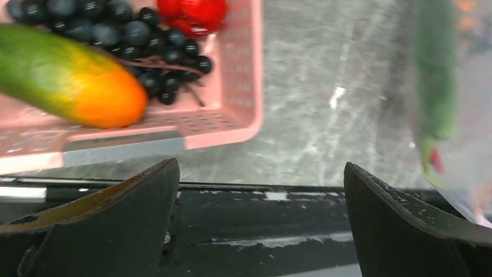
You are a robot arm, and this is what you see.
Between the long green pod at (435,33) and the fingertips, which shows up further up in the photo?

the long green pod at (435,33)

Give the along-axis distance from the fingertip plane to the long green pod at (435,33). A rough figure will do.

22 centimeters

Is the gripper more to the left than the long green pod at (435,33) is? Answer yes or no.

yes

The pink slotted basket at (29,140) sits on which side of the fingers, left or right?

left

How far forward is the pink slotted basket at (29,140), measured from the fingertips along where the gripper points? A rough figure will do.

5 centimeters

